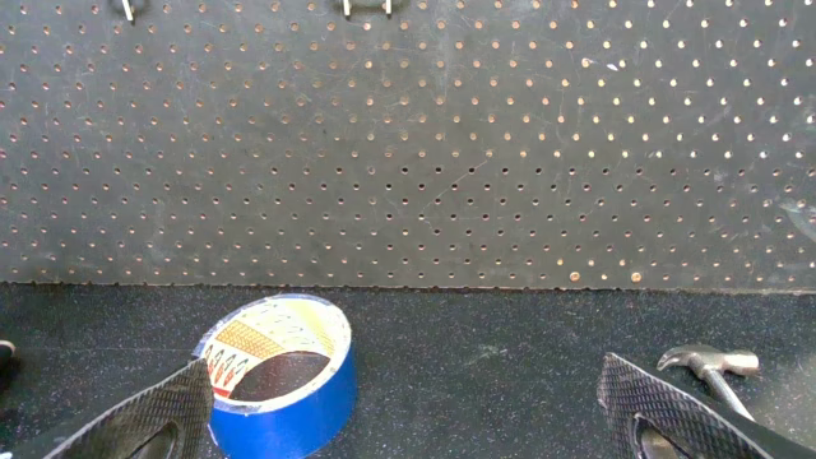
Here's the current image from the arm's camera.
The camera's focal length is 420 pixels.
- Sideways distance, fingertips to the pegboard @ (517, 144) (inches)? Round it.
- Close to 3 in right.
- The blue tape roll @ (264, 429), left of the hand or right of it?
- Left, as far as I can tell.
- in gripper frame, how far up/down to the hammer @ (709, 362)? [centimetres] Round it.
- The TCP, moving up or down in gripper coordinates to center on the hammer @ (709, 362), needs to go 13 cm down.
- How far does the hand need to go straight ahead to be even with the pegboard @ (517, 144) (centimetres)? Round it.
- About 24 cm.
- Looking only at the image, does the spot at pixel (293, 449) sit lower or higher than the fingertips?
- In the image, the spot at pixel (293, 449) appears lower than the fingertips.
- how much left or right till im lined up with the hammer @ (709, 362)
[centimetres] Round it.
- My estimate is 20 cm right.
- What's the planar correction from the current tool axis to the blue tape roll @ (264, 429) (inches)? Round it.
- The gripper should go 3 in left and 5 in down.
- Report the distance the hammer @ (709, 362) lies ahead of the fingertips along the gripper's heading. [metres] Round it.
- Looks like 0.13 m.
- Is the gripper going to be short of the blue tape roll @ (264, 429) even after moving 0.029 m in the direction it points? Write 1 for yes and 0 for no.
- 1
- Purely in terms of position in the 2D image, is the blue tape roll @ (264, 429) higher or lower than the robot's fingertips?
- The blue tape roll @ (264, 429) is lower in the 2D image.
